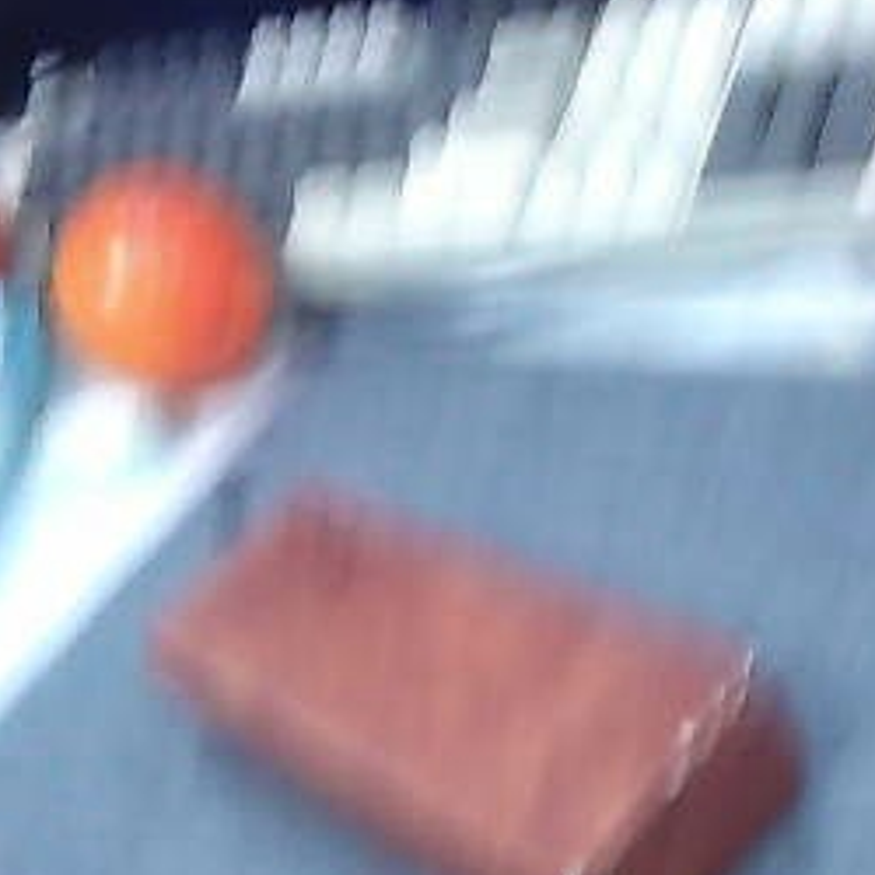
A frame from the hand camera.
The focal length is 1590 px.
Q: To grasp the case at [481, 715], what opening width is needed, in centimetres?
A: About 6.7 cm.
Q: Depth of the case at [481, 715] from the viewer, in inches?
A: About 12.8 in.
